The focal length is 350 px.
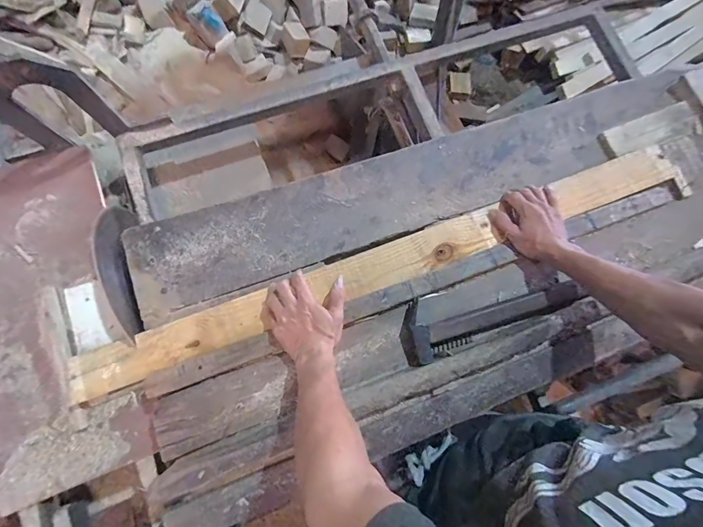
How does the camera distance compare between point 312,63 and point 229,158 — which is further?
point 312,63

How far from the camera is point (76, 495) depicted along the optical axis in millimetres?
622

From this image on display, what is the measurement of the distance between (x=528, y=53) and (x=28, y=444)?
6.506 feet

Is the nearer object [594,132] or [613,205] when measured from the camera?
[613,205]

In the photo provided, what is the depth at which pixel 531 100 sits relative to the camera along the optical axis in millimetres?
1532

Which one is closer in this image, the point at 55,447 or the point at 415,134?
the point at 55,447

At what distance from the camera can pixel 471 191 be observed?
68.0 centimetres

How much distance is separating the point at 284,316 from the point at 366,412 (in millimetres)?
183

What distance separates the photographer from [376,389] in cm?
51.8

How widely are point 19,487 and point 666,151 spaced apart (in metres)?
1.247

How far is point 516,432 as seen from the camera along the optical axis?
1.481 ft

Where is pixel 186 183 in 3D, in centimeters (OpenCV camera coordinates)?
(-36.1, -17.5, 77.3)

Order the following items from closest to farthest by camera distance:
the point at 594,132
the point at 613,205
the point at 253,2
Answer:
the point at 613,205
the point at 594,132
the point at 253,2

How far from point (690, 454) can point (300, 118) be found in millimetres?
1554

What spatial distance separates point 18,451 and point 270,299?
0.453m

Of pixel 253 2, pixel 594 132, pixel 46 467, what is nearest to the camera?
pixel 46 467

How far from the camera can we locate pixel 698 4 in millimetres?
1640

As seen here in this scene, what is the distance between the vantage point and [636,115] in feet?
2.421

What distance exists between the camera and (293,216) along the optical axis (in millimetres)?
648

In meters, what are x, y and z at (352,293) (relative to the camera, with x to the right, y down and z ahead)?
(0.002, 0.050, 0.597)

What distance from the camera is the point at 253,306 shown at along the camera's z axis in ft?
1.918

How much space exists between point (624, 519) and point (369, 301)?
408 millimetres

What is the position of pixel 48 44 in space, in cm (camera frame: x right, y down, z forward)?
(-102.0, -73.9, 118.7)
